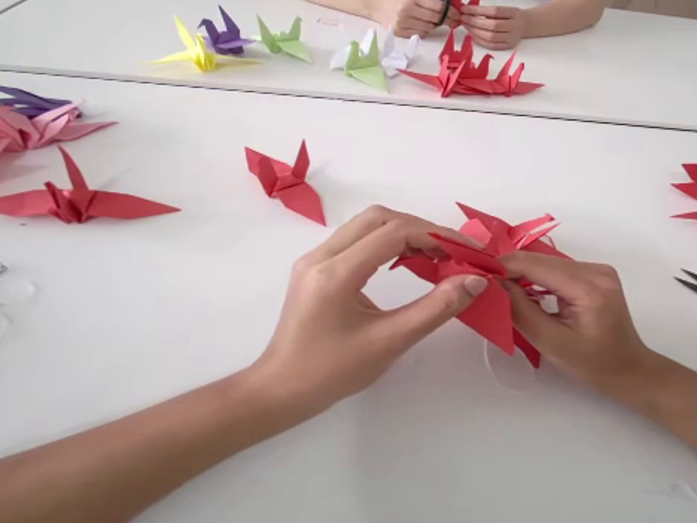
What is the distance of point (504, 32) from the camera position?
0.58 meters

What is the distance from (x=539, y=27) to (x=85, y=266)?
75.4 centimetres

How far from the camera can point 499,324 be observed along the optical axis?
0.24 meters

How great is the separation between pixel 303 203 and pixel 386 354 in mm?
192

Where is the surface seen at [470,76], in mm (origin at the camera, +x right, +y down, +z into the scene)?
(144, -291, 506)

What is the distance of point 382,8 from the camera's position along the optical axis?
2.013ft

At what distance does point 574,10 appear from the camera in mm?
686

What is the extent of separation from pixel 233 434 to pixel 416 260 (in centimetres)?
12.4

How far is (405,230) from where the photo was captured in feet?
0.73

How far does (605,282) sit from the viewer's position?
23.7 centimetres

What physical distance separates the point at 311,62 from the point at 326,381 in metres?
0.49

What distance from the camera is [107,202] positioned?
368 mm

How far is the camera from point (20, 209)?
358 mm

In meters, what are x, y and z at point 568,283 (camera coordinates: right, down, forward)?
(0.115, 0.016, 0.238)

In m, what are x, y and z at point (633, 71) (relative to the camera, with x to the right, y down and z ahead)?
(0.453, -0.396, 0.628)

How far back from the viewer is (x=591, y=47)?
2.235 ft
